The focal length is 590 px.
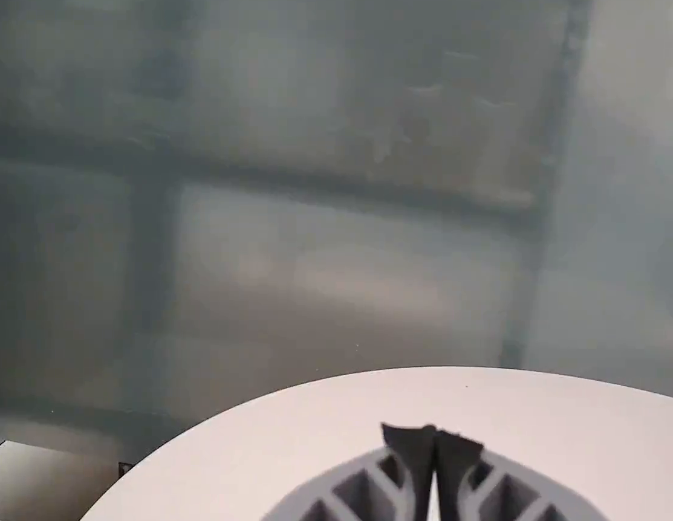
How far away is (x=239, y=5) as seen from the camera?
85.2 cm

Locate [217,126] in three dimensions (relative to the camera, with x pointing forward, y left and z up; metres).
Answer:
(0.891, 0.177, 0.198)

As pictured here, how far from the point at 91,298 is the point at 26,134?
0.269m

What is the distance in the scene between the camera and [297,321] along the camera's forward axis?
37.04 inches

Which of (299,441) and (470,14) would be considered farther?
(470,14)

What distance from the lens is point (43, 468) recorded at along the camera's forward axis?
3.826ft

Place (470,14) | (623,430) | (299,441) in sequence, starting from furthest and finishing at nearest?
(470,14) > (623,430) > (299,441)

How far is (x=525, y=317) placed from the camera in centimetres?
89.6

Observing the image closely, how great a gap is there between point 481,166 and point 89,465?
37.31 inches

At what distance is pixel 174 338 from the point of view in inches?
38.18

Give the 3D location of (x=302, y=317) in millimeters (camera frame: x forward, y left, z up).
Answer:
(939, 57, -88)

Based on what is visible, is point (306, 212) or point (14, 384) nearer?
point (306, 212)

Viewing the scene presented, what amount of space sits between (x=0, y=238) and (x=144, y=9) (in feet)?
1.389

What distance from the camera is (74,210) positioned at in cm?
94.0

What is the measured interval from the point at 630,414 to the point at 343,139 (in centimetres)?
55.4

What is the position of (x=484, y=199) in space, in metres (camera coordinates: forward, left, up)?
(0.867, -0.218, 0.095)

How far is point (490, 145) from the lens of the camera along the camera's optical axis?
850 millimetres

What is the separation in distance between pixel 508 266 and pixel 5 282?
0.807 meters

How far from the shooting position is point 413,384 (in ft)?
2.337

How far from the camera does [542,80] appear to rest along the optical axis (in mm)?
823

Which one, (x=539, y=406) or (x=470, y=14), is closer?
(x=539, y=406)

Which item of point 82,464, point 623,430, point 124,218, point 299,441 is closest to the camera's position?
point 299,441

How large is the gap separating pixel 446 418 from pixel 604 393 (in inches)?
10.91
